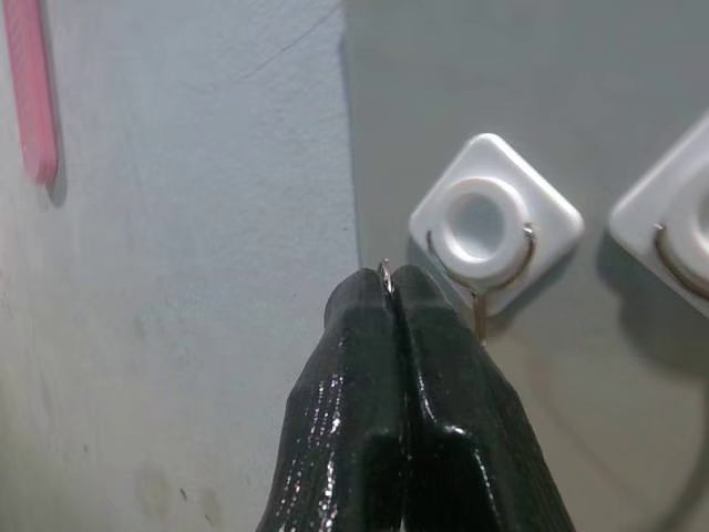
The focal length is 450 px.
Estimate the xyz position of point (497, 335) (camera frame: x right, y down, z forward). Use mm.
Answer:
(44, 23, 139)

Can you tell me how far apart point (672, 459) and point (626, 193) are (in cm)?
6.5

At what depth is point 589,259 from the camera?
118mm

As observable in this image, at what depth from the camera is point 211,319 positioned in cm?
27.3

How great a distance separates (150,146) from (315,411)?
0.912ft

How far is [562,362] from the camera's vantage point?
0.126 metres

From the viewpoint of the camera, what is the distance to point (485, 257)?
125 mm

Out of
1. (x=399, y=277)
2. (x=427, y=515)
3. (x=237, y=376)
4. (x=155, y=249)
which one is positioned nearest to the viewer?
(x=427, y=515)

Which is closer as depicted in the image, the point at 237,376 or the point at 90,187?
the point at 237,376

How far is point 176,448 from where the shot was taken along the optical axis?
0.331 meters

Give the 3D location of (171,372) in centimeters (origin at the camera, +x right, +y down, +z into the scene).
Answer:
(-13.3, 8.1, 32.5)

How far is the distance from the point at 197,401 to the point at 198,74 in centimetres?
20.4

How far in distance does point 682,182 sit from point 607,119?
0.084 ft

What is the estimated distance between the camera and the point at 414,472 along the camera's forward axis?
6.2 cm

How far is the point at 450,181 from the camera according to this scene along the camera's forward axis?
5.21 inches

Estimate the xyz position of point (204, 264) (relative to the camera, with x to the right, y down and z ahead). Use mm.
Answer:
(-89, 2, 265)

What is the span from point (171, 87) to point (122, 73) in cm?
7.0

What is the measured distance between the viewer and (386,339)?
0.069 m

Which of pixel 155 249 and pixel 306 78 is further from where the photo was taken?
pixel 155 249

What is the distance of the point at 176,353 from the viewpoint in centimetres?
31.4

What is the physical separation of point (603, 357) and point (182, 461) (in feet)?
1.009

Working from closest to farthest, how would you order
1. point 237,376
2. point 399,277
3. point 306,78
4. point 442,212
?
point 399,277 → point 442,212 → point 306,78 → point 237,376

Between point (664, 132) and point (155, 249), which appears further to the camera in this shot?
point (155, 249)
